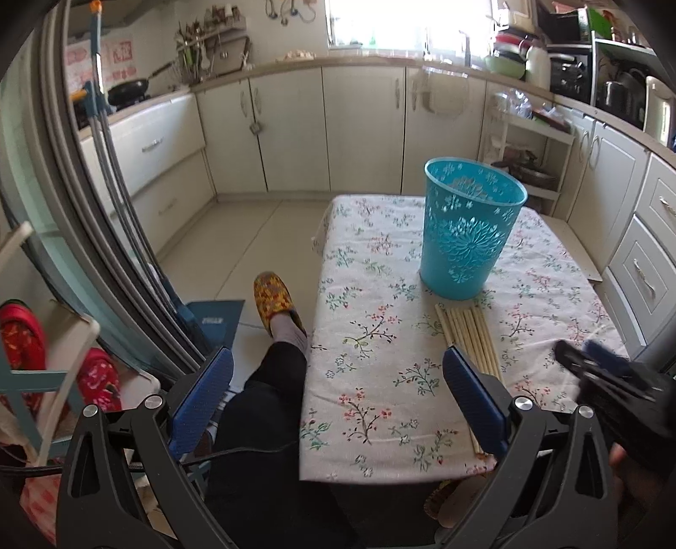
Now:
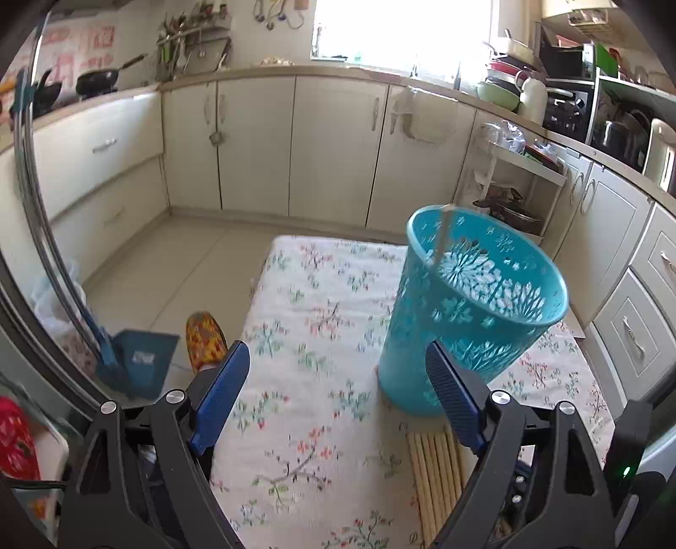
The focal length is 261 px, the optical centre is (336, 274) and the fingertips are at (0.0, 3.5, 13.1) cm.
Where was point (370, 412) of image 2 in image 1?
[417, 296]
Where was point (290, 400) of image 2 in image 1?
[363, 290]
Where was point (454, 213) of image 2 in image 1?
[455, 162]
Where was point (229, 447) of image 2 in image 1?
[325, 320]
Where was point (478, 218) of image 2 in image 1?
[473, 165]
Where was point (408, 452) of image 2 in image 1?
[446, 321]
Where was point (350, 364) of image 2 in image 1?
[401, 268]
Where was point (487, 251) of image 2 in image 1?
[481, 185]
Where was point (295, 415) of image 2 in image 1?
[368, 298]
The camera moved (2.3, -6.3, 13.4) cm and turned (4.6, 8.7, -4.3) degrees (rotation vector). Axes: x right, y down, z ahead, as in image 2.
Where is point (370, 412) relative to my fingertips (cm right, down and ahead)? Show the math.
Match in image 1: (417, 296)
Lens distortion: too large to triangulate
Depth by eye ≈ 21.3 cm
Right of the camera ≈ 3.1 cm
Down from the camera ≈ 12.6 cm
Offset = (right, down, depth) - fingertips = (3.1, 12.6, 21.3) - (0.0, 3.5, 13.1) = (3.1, 9.1, 8.2) cm
If I closed now, would that point be between the fingertips? no
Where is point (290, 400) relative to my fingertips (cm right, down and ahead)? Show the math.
Match in image 1: (363, 290)
Lens distortion: too large to triangulate
Depth by eye ≈ 21.3 cm
Right of the camera ≈ -4.2 cm
Down from the camera ≈ 11.3 cm
Offset = (right, down, depth) - fingertips = (-4.2, 11.3, 21.3) - (0.0, 3.5, 13.1) = (-4.2, 7.8, 8.2) cm
If I closed now, would that point be between the fingertips? no
